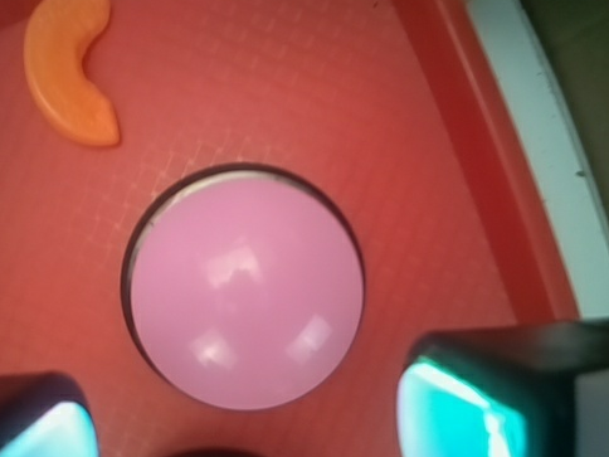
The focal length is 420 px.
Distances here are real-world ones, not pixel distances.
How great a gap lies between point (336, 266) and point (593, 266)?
0.131m

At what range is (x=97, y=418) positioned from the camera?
14.5cm

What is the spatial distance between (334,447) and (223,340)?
0.076 m

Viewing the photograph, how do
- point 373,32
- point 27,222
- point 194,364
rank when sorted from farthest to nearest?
point 373,32
point 27,222
point 194,364

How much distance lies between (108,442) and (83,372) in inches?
1.15

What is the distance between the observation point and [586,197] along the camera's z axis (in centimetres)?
18.8

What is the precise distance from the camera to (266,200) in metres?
0.126

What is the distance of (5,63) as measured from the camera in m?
0.142

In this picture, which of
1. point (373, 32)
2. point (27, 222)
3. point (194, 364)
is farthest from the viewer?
point (373, 32)

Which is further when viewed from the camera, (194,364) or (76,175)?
(76,175)

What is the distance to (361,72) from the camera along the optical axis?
0.543ft

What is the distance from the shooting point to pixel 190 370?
0.119 metres

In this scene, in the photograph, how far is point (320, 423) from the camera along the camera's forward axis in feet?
0.524

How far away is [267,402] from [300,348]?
0.063 feet

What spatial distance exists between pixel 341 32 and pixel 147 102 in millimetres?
79

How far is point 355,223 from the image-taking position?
0.537 ft

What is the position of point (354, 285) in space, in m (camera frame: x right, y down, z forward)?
(0.015, 0.017, 0.129)

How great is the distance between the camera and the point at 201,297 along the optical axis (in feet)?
0.393

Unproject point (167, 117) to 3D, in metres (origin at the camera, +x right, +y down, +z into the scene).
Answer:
(-0.051, -0.042, 0.152)

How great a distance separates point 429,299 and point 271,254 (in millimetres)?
77

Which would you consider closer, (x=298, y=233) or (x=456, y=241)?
(x=298, y=233)

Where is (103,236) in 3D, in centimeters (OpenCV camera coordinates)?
(-7.4, 0.3, 14.7)

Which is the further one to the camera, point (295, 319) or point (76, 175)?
point (76, 175)
